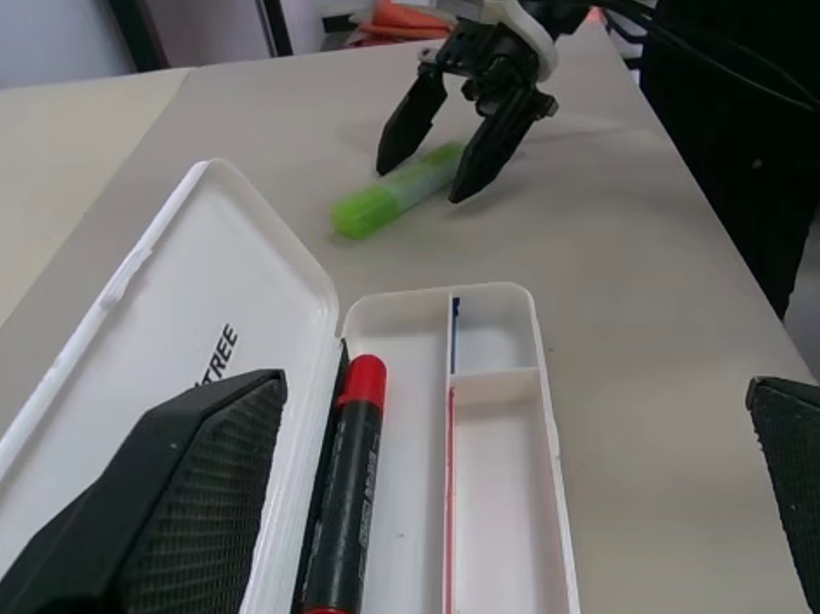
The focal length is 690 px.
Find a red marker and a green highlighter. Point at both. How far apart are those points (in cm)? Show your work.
Red marker: at (340, 550), depth ≈ 22.0 cm
Green highlighter: at (382, 202), depth ≈ 41.0 cm
Gap across the image ≈ 15.4 cm
Depth gap = 41.0 - 22.0 = 19.0 cm
Total distance = sqrt(gap across the image^2 + depth gap^2) = sqrt(15.4^2 + 19.0^2) = 24.5 cm
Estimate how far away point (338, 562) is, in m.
0.217
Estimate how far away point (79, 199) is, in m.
0.495
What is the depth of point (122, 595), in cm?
5.8
